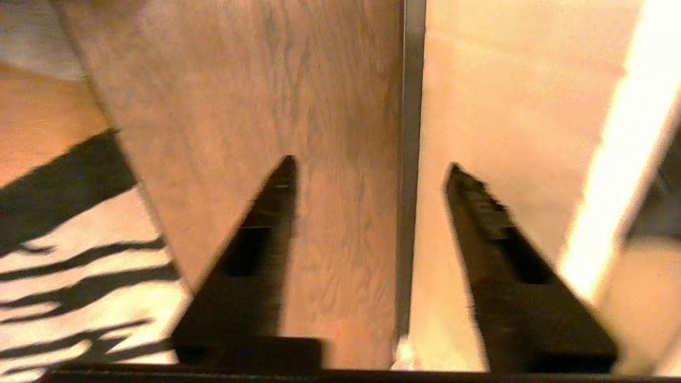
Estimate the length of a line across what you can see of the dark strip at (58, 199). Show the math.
Actual span ≈ 8.5 cm
Edges: (40, 166), (69, 218)
Span in pixels = √((69 − 40)² + (218 − 166)²) = 60 px
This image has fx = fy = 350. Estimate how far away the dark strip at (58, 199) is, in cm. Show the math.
Distance from the camera = focal length × actual span ÷ span in pixels = 350 × 8.5 ÷ 60 = 49.6 cm
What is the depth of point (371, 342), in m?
0.796
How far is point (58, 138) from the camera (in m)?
0.463
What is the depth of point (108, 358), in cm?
66.5
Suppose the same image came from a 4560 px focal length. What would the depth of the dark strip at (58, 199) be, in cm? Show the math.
Distance from the camera = focal length × actual span ÷ span in pixels = 4560 × 8.5 ÷ 60 = 646.0 cm
